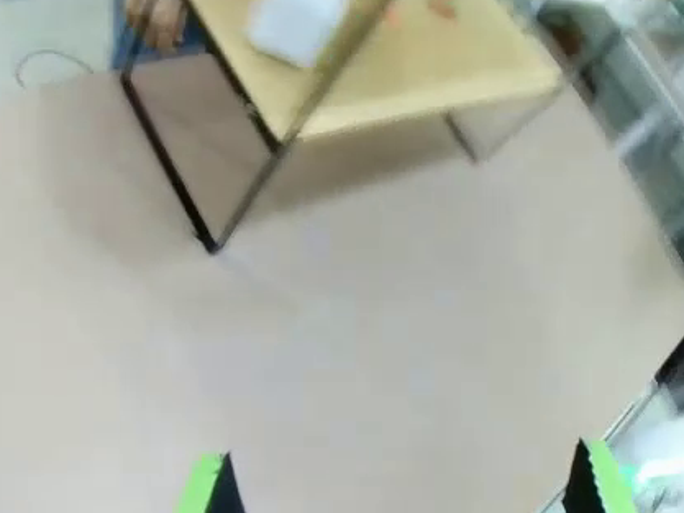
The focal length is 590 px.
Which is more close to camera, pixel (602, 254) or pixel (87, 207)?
pixel (87, 207)
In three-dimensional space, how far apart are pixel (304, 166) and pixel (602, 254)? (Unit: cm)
50.9 cm
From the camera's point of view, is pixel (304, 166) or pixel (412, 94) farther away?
pixel (304, 166)
